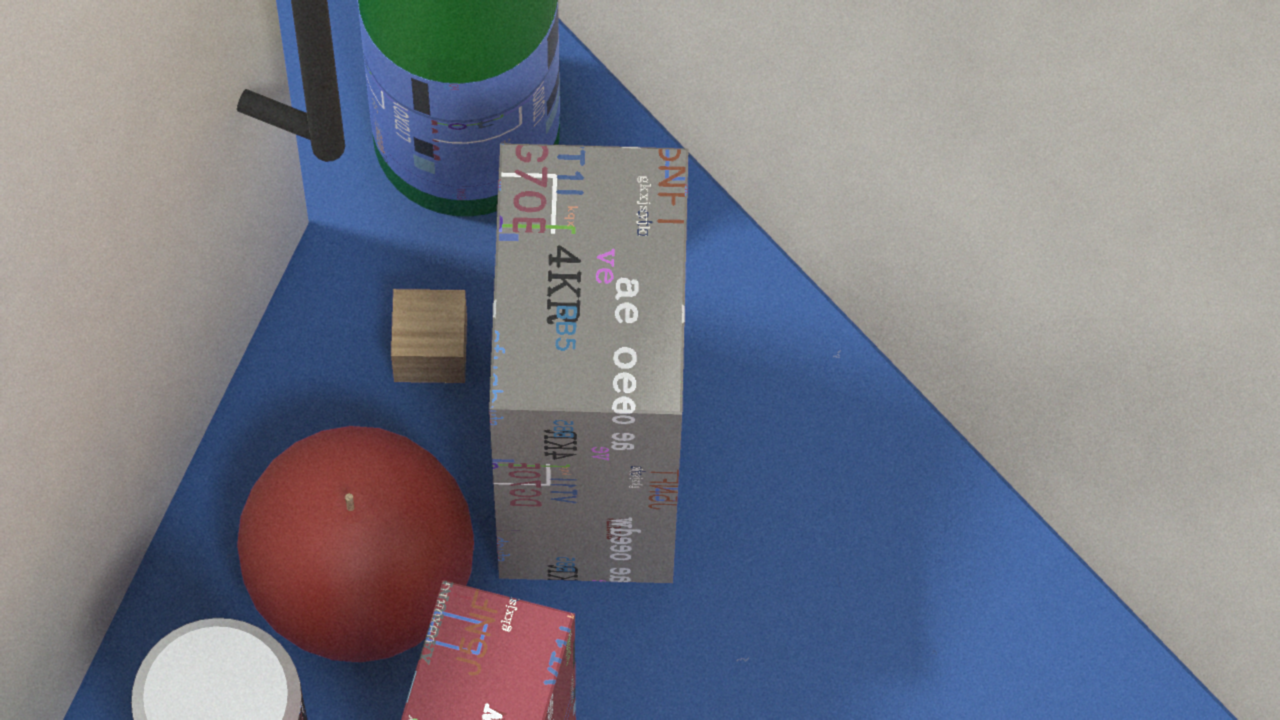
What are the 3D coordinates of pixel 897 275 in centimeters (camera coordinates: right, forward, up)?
(13.6, 234.5, 4.5)

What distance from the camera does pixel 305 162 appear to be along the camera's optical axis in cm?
159.7

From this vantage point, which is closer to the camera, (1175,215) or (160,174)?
(160,174)

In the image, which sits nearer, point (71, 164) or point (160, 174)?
point (71, 164)

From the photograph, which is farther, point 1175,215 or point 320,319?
point 1175,215

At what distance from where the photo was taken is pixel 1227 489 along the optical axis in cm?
230.2

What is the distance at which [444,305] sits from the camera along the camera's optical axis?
1.550 metres

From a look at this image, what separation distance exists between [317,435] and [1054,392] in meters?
0.885

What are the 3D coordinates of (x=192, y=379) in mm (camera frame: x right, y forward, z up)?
(-152, 1507, -7)

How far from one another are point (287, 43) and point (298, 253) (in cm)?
8.3

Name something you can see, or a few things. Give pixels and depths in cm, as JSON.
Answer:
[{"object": "block", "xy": [429, 336], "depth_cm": 154.5}]

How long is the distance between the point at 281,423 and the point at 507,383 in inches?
7.56

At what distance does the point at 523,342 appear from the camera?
1.393 m

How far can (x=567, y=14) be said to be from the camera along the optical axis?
239.9cm

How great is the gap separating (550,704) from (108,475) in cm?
19.7

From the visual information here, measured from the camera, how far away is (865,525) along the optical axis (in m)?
1.548

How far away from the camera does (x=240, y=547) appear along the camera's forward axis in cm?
149.4

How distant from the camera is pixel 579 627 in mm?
1533
